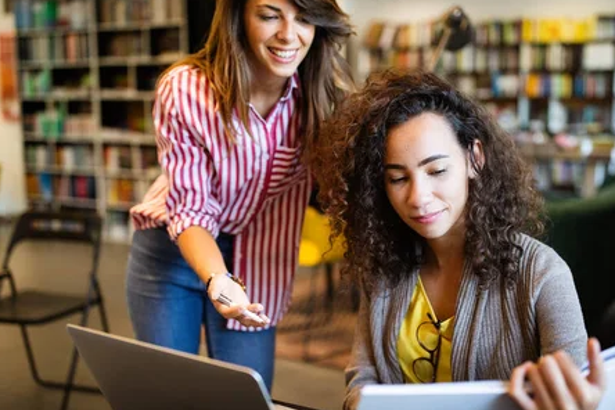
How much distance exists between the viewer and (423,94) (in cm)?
130

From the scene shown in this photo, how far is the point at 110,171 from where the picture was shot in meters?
7.72

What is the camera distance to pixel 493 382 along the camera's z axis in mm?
816

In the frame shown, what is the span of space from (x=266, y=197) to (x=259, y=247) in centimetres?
13

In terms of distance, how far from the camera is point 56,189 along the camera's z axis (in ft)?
27.4

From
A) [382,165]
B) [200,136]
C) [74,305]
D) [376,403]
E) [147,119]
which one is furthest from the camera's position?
[147,119]

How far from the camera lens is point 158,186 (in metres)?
1.86

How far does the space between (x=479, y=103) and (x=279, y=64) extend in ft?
1.45

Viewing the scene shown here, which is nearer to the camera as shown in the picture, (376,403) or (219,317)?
(376,403)

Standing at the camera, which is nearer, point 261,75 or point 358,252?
point 358,252

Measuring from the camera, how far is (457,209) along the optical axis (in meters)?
1.27

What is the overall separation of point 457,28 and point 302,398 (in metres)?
1.81

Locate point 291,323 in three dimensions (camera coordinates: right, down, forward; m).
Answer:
(-0.10, 0.73, 4.44)

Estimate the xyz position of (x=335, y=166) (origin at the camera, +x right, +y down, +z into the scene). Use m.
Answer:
(0.06, -0.08, 1.43)

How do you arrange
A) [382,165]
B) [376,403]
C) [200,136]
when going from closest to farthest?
[376,403] < [382,165] < [200,136]

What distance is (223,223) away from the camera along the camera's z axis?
179 centimetres

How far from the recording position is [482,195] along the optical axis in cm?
132

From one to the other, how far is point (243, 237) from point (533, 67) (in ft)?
25.4

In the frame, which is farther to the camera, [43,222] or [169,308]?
[43,222]

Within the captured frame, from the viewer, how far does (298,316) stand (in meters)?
4.57

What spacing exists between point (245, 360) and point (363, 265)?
529mm

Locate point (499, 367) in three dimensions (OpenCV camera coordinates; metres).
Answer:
(0.33, 0.28, 1.23)

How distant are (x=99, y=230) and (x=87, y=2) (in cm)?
505
